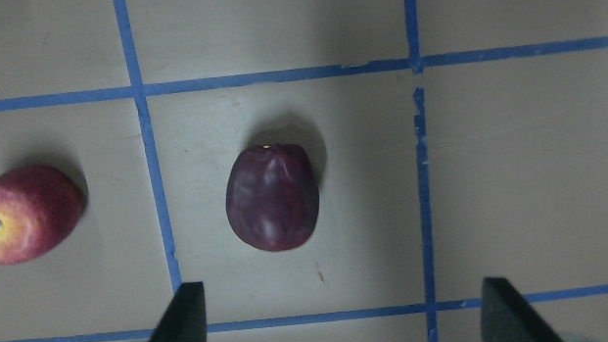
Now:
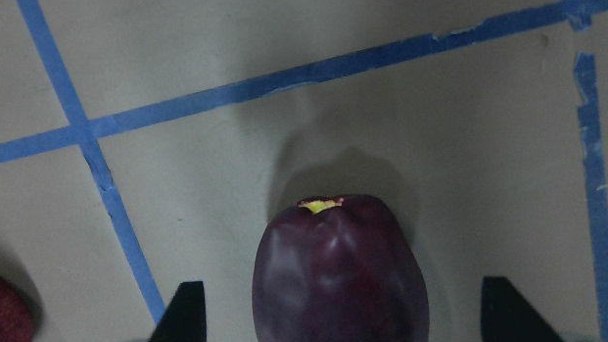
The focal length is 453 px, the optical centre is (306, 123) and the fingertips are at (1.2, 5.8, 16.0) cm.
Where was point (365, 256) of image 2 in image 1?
[289, 171]
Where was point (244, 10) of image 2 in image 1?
[242, 37]
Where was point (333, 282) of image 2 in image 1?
[271, 183]
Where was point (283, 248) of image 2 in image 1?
[246, 164]
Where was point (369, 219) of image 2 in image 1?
[294, 153]
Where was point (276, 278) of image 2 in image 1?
[244, 178]
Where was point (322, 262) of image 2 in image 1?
[266, 172]
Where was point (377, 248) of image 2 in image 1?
[296, 168]
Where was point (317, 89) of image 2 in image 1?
[277, 86]
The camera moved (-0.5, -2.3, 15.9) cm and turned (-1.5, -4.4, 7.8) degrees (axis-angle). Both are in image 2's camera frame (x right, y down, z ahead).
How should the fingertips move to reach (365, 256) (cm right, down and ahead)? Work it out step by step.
In image 1: (289, 171)
Lens distortion: small
Without the rotation = (289, 171) rotated by (1.5, 4.4, -7.8) degrees = (330, 159)
Disparity in y = 159 - 256 = -97 px
Pixels from centre = 159 - 123 = 36 px
Depth = (focal length * move down - pixels from centre * move ahead) / disparity = (453 * (-2.3) - 36 * 15.9) / (-97) = (-1041.9 - 572.4) / (-97) = -1614.3 / (-97) = 16.6 cm
Right of the camera = (x - centre x) * depth / focal length = (365 - 306) * 16.6 / 453 = 2.2 cm
Down from the camera = (y - centre y) * depth / focal length = (256 - 123) * 16.6 / 453 = 4.9 cm
Offset = (right, down, depth) - fingertips = (2.2, 4.9, 16.6) - (1.2, 5.8, 16.0) = (1.0, -0.9, 0.6) cm
Would the fingertips close on that exact spot? maybe
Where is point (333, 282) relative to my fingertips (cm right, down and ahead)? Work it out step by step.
In image 1: (271, 183)
Lens distortion: small
Without the rotation = (271, 183) rotated by (1.5, 4.4, -7.8) degrees = (313, 173)
Disparity in y = 173 - 282 = -109 px
Pixels from centre = 173 - 123 = 50 px
Depth = (focal length * move down - pixels from centre * move ahead) / disparity = (453 * (-2.3) - 50 * 15.9) / (-109) = (-1041.9 - 795) / (-109) = -1836.9 / (-109) = 16.9 cm
Right of the camera = (x - centre x) * depth / focal length = (333 - 306) * 16.9 / 453 = 1.0 cm
Down from the camera = (y - centre y) * depth / focal length = (282 - 123) * 16.9 / 453 = 5.9 cm
Offset = (right, down, depth) - fingertips = (1.0, 5.9, 16.9) - (1.2, 5.8, 16.0) = (-0.2, 0.1, 0.9) cm
Would the fingertips close on that exact spot? maybe
